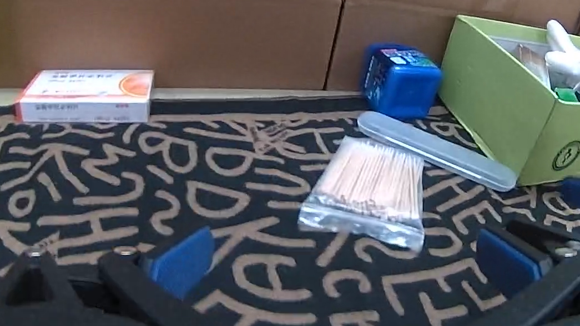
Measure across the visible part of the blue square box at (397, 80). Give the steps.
True size ≈ 7.1 cm
Edge pixels: (365, 70), (436, 93)
Apparent size = sqrt((436 - 365)^2 + (93 - 70)^2) = 75 px
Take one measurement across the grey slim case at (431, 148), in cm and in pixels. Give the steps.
True size ≈ 14.3 cm
Edge pixels: (358, 117), (516, 184)
Apparent size = sqrt((516 - 358)^2 + (184 - 117)^2) = 172 px
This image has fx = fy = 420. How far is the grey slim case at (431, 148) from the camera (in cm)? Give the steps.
Depth = focal length * true size / apparent size = 420 * 14.3 / 172 = 34.9 cm
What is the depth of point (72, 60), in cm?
30.1
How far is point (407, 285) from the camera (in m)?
0.22
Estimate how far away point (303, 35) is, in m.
0.36
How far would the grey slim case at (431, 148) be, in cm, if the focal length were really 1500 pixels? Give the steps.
Depth = focal length * true size / apparent size = 1500 * 14.3 / 172 = 124.7 cm
